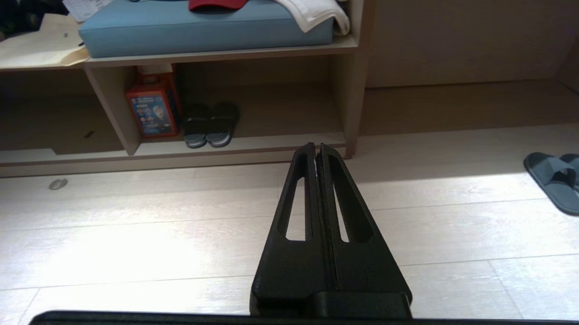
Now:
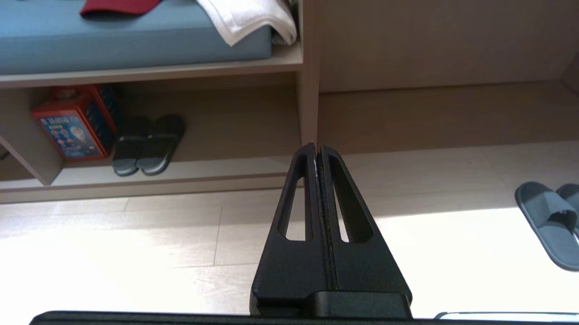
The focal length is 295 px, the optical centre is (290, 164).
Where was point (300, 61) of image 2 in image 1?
[356, 45]
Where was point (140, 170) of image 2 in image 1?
[208, 143]
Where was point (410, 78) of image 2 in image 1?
[426, 76]
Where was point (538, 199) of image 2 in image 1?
[543, 163]
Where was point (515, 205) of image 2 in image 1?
[524, 170]
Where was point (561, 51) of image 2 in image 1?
[553, 53]
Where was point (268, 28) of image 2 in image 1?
[333, 20]
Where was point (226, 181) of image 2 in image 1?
[281, 152]
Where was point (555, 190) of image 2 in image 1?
[558, 157]
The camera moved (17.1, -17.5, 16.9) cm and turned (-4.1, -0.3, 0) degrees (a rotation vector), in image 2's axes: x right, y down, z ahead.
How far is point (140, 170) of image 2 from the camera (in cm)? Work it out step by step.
Same point in image 1: (208, 143)
Lens distortion: small
With the camera's turn undone = (208, 143) rotated by (4.1, 0.3, 0) degrees = (209, 122)
Disparity in x = 209 - 140 = 69 px
Pixels from centre = 209 - 290 = -81 px
Depth = (focal length * move right - pixels from centre * move ahead) / disparity = (295 * 17.1 - (-81) * 16.9) / 69 = (5044.5 - (-1368.9)) / 69 = 6413.4 / 69 = 92.9 cm
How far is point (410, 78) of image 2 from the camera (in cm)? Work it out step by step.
Same point in image 1: (426, 76)
Lens distortion: small
With the camera's turn undone = (426, 76) rotated by (4.1, 0.3, 0) degrees = (431, 52)
Disparity in y = 52 - 78 = -26 px
Pixels from centre = 52 - 164 = -112 px
Depth = (focal length * move down - pixels from centre * move ahead) / disparity = (295 * (-17.5) - (-112) * 16.9) / (-26) = (-5162.5 - (-1892.8)) / (-26) = -3269.7 / (-26) = 125.8 cm
